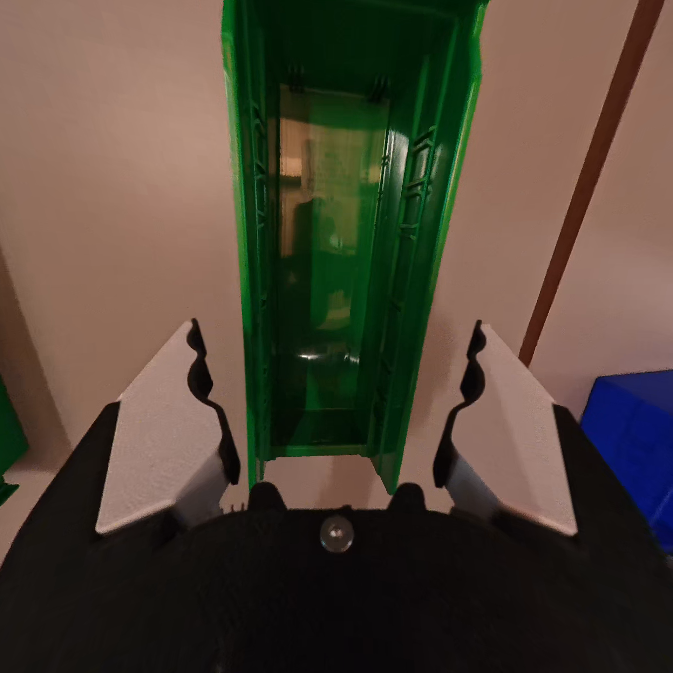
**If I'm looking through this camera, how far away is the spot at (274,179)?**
193 mm

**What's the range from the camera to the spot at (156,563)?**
46 mm

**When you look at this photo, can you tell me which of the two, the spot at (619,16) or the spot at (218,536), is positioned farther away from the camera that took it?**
the spot at (619,16)

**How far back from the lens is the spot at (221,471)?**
69 mm

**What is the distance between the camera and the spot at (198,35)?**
177 mm

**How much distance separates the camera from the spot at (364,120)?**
201 mm

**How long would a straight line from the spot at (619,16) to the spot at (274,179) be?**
265 mm

